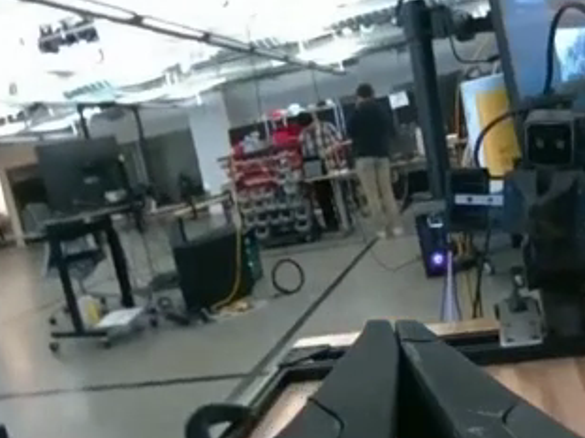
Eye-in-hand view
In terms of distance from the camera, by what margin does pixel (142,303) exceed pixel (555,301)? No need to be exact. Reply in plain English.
Estimated 3.9 m.

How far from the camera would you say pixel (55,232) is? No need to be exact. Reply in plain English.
I'd estimate 3.8 m.

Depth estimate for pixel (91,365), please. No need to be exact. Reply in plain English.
The camera is 3.8 m from pixel (91,365).

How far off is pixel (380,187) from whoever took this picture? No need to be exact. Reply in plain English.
Roughly 5.2 m from the viewpoint.

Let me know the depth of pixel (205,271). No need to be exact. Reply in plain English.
Its depth is about 4.4 m.

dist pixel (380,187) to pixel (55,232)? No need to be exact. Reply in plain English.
Just about 2.6 m.

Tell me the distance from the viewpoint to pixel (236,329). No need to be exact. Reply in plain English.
Maybe 3.9 m.

